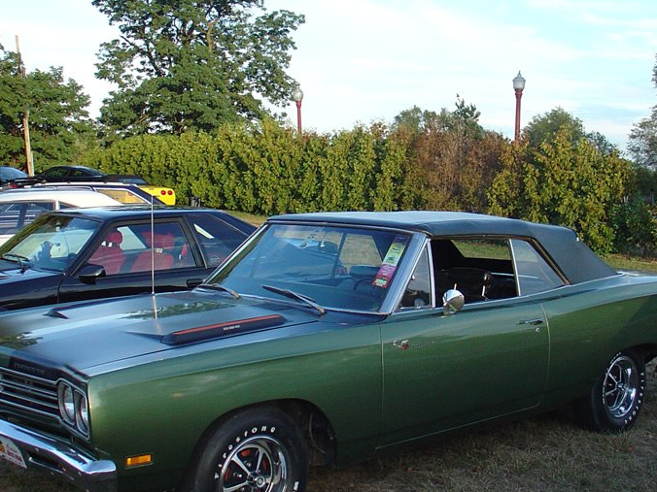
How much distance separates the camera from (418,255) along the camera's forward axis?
451cm

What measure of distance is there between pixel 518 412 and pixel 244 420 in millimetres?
1973

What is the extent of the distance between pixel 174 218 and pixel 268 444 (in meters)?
3.77

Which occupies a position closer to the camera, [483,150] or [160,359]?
[160,359]

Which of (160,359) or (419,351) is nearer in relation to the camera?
(160,359)

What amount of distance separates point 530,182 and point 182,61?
107 feet

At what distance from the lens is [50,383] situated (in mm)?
3507

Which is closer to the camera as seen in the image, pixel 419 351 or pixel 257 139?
pixel 419 351

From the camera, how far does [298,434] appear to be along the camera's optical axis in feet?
12.5

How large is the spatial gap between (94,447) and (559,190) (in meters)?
14.1

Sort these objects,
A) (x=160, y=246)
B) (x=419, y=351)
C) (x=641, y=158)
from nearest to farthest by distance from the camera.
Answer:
(x=419, y=351)
(x=160, y=246)
(x=641, y=158)

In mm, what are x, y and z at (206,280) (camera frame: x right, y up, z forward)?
(-774, -222, 5105)

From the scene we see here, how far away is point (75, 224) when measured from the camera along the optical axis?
268 inches

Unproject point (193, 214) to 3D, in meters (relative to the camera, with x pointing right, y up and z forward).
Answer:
(-1.23, 0.28, 7.34)

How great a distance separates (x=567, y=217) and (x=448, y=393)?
1241cm

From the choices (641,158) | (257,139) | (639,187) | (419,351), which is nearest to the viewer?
(419,351)

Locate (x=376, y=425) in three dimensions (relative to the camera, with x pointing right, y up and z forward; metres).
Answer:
(0.24, -0.91, 4.08)

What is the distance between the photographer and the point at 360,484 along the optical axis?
453 centimetres

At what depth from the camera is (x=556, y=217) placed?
53.8 ft

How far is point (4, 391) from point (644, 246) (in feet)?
46.9

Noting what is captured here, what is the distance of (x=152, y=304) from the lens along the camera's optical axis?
4661 millimetres

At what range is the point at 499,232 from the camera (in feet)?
16.8

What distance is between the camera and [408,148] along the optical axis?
1973 cm
